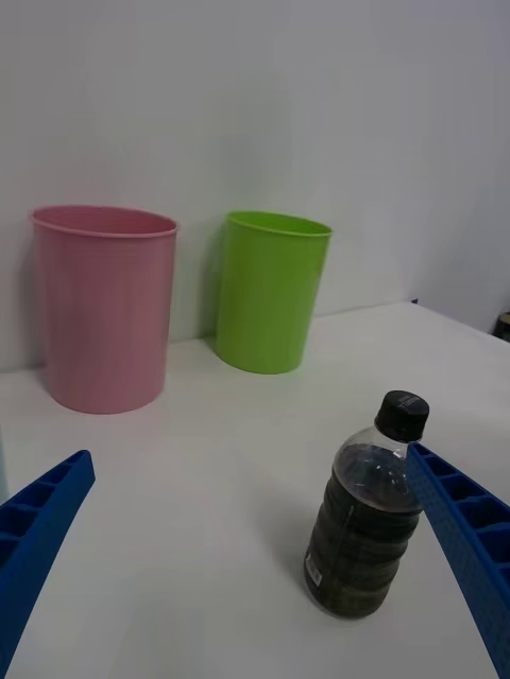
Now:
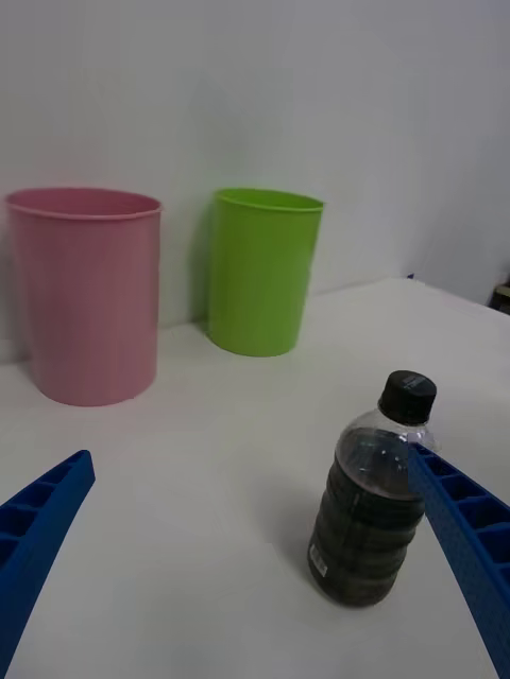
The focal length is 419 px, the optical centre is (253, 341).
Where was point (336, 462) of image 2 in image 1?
[333, 475]
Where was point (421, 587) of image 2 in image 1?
[412, 602]
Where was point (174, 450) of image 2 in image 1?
[179, 460]
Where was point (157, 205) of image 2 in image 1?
[174, 226]
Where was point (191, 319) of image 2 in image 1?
[200, 335]
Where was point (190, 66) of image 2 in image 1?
[211, 98]
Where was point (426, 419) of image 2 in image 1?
[419, 437]
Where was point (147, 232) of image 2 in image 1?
[163, 251]
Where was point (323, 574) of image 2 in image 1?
[318, 583]
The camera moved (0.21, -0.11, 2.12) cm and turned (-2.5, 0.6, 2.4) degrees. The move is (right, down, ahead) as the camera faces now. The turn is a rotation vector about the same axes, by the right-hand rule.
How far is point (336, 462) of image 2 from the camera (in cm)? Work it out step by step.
Same point in image 1: (333, 475)
Lens distortion: small
With the camera's turn undone = (333, 475) rotated by (2.5, -0.6, -2.4) degrees = (333, 452)
Shift in y = 452 - 462 = -10 px
Pixels from centre = 452 - 341 = 111 px
Depth = (focal length * move down - pixels from centre * move ahead) / shift = (419 * (-0.11) - 111 * 2.12) / (-10) = (-46.09 - 235.32) / (-10) = -281.41 / (-10) = 28.1 cm
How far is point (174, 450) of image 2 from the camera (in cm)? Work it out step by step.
Same point in image 1: (179, 460)
Lens distortion: small
With the camera's turn undone = (179, 460) rotated by (2.5, -0.6, -2.4) degrees = (180, 444)
Shift in x = 180 - 174 = 6 px, too small to triangulate
Depth by eye ≈ 44.9 cm
